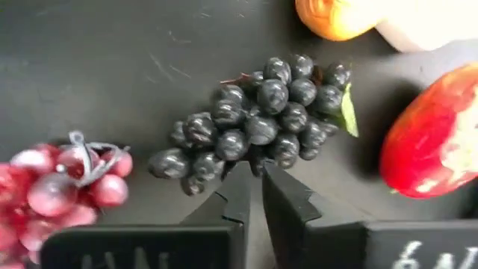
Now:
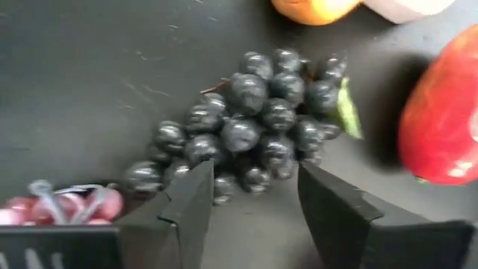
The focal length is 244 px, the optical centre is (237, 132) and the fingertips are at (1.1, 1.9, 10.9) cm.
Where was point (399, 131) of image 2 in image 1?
[384, 145]
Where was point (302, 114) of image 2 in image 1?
[311, 116]
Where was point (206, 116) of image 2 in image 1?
[232, 111]
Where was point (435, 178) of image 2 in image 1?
[404, 190]
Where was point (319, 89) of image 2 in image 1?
[326, 92]
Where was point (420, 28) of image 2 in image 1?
[418, 60]
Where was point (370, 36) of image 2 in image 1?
[375, 57]
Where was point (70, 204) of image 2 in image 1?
[93, 157]
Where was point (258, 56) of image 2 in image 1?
[281, 62]
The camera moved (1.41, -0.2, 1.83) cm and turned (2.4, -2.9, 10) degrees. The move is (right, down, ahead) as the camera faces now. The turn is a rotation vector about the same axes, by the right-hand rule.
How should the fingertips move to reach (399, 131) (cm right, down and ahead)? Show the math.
Match in image 1: (384, 145)
Lens distortion: small
Without the rotation = (384, 145) rotated by (-2.4, 2.9, -10) degrees = (402, 128)
Parallax in x = 402 - 399 = 3 px, too small to triangulate
Depth ≈ 16.2 cm
Right of the camera ≈ 11.0 cm
Down from the camera ≈ -0.1 cm
From the fingertips = (right, down, depth) - fingertips = (11.0, -0.1, 16.2) - (1.1, 1.9, 10.9) = (9.9, -2.0, 5.3) cm
Would the fingertips close on that exact spot? no
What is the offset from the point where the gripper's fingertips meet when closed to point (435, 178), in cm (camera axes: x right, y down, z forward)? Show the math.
Match in image 1: (404, 190)
Lens distortion: small
Without the rotation = (404, 190) rotated by (-2.4, 2.9, -10) degrees = (433, 171)
Parallax in y = 171 - 178 = -7 px, too small to triangulate
Depth ≈ 15.1 cm
Right of the camera ≈ 12.5 cm
Down from the camera ≈ 2.9 cm
From the fingertips = (right, down, depth) - fingertips = (12.5, 2.9, 15.1) - (1.1, 1.9, 10.9) = (11.4, 1.0, 4.2) cm
Would the fingertips close on that exact spot? no
